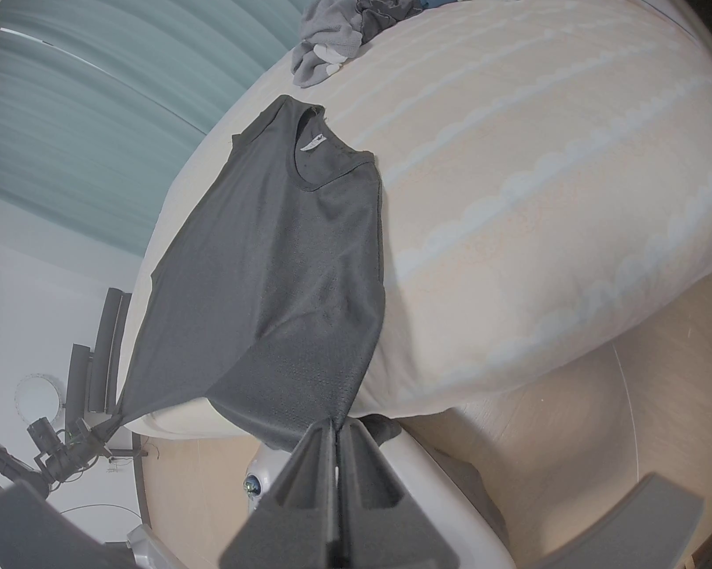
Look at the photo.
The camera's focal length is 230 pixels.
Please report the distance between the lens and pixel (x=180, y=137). about 47.0 inches
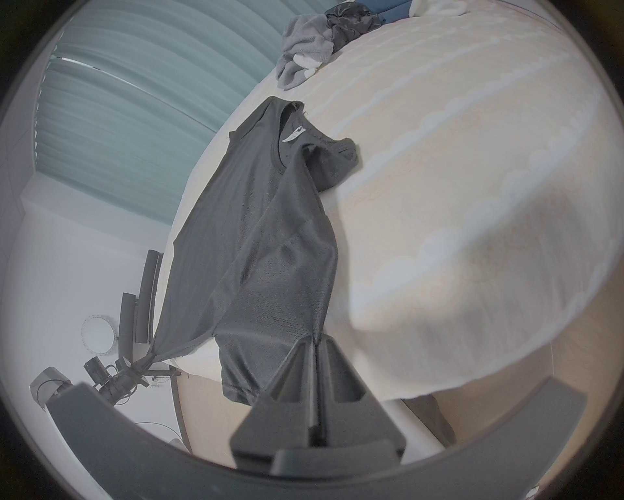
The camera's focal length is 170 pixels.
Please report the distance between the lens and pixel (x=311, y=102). about 8.0 inches
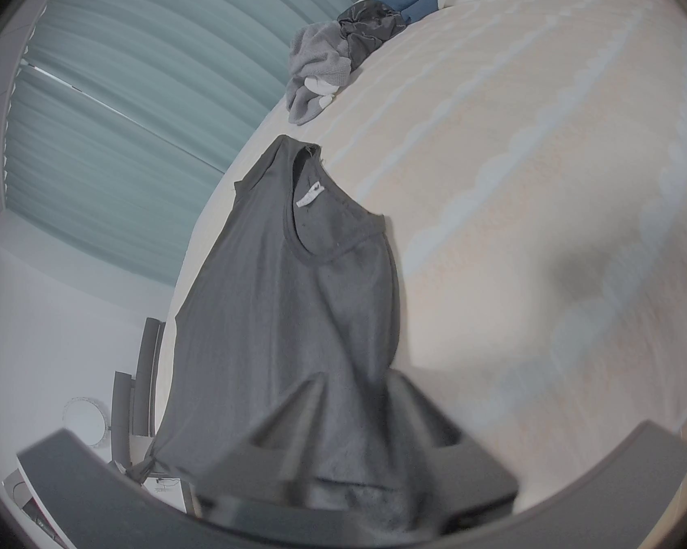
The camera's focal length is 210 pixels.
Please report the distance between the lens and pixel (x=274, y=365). about 5.9 inches
